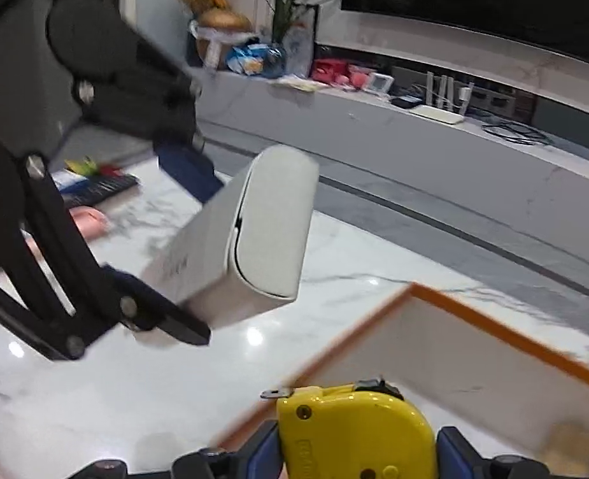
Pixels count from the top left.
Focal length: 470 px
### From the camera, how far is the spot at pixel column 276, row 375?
18.0 in.

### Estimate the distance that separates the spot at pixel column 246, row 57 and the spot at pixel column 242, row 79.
4.7 in.

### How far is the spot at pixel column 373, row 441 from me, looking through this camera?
4.5 in.

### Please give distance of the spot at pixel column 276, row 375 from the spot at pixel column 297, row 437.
13.8 in.

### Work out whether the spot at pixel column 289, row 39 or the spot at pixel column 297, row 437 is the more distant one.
The spot at pixel column 289, row 39.

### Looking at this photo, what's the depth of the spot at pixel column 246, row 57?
91.9 in.

